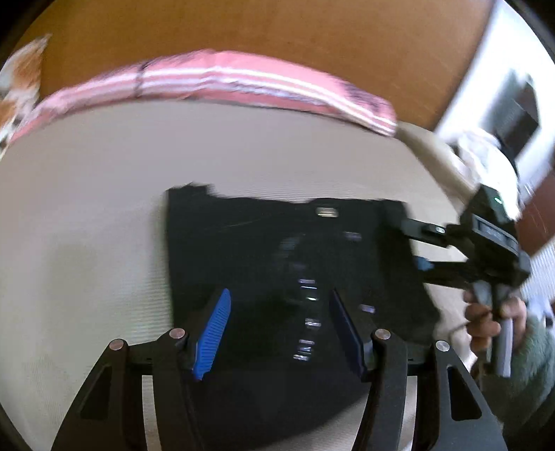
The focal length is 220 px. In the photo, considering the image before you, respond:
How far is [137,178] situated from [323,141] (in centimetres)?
33.0

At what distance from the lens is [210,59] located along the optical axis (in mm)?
321

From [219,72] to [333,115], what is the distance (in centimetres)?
28.7

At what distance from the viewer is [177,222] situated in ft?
0.603

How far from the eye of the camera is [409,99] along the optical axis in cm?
59.1

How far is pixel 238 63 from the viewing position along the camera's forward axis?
1.119 feet

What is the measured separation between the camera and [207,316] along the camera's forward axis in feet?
0.284

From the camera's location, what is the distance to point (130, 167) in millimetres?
225

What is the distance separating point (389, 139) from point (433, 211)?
0.970 ft

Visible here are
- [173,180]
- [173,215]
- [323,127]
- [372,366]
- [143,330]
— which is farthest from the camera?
[323,127]

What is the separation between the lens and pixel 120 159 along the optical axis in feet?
0.749

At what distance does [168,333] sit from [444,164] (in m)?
0.888

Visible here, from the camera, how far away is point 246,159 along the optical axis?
0.291m

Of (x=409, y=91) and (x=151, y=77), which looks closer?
(x=151, y=77)

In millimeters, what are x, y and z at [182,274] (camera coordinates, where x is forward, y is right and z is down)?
(161, -78, 39)

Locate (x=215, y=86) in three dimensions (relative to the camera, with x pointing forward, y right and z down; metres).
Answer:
(0.343, -0.119, -0.270)

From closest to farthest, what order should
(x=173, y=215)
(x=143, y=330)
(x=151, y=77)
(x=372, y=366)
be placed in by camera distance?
1. (x=372, y=366)
2. (x=143, y=330)
3. (x=173, y=215)
4. (x=151, y=77)

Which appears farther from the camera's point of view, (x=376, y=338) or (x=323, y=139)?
(x=323, y=139)

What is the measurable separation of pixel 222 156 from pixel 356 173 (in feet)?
0.753

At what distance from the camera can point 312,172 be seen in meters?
0.317

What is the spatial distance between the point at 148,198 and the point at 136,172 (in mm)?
52

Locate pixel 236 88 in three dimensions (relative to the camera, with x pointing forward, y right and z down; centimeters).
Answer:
(35.8, -8.0, -26.9)

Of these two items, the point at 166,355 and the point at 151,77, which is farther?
the point at 151,77
